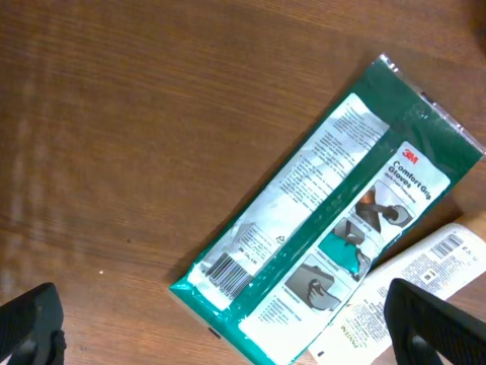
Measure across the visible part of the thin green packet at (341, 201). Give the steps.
True span ≈ 31.1 cm
Endpoints: (219, 335), (434, 102)
Apparent span = √((434 − 219)² + (335 − 102)²) = 317 px
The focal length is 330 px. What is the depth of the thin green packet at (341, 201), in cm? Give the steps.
Depth = focal length × true span ÷ apparent span = 330 × 31.1 ÷ 317 = 32.4 cm
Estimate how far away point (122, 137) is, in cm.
32.0
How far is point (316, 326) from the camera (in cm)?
31.6
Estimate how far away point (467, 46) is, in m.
0.332
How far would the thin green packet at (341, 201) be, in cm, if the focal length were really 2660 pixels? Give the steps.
Depth = focal length × true span ÷ apparent span = 2660 × 31.1 ÷ 317 = 261.0 cm
